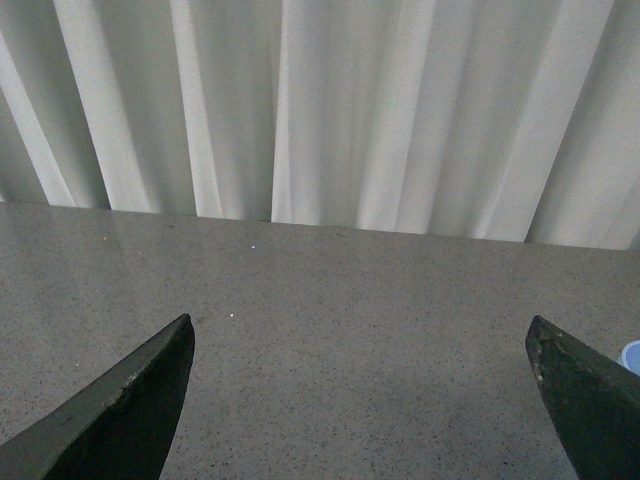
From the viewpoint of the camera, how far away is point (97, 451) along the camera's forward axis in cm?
6.3

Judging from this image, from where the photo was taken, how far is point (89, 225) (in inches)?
26.72

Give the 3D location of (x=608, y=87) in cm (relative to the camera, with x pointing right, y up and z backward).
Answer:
(38.8, 21.3, -53.1)

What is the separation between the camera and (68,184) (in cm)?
69.7

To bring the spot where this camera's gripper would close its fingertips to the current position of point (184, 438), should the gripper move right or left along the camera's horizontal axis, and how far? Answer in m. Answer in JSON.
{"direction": "left", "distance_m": 0.130}

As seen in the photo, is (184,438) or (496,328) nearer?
(184,438)

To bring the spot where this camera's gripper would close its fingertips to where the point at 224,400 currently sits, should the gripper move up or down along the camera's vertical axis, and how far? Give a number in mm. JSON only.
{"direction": "down", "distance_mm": 130}

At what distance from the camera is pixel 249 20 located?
1.795 feet

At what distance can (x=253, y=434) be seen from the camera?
1.179 feet

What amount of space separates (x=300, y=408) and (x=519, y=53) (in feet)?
1.697

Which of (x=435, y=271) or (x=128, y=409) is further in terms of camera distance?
(x=435, y=271)

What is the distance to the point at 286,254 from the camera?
0.619 m

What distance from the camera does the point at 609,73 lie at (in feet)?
1.718

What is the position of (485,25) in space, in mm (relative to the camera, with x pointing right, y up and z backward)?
(213, 283, -508)

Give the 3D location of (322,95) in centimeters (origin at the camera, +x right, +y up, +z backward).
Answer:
(0.4, 21.4, -56.7)

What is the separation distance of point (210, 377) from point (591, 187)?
0.607m

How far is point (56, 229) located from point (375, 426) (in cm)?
60.9

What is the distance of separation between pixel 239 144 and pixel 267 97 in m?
0.086

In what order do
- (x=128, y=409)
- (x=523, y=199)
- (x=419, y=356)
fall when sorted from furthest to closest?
1. (x=523, y=199)
2. (x=419, y=356)
3. (x=128, y=409)

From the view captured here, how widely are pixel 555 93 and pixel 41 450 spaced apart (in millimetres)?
629

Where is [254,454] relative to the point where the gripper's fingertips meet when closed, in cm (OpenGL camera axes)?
(-6.5, -15.9, -24.2)

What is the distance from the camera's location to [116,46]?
1.816ft

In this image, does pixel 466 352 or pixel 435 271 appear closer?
pixel 466 352

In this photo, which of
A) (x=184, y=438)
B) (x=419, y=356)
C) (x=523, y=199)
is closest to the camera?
(x=184, y=438)

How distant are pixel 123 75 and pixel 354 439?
57.2 cm

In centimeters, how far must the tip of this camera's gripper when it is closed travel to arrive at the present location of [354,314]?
40.8

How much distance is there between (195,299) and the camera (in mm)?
519
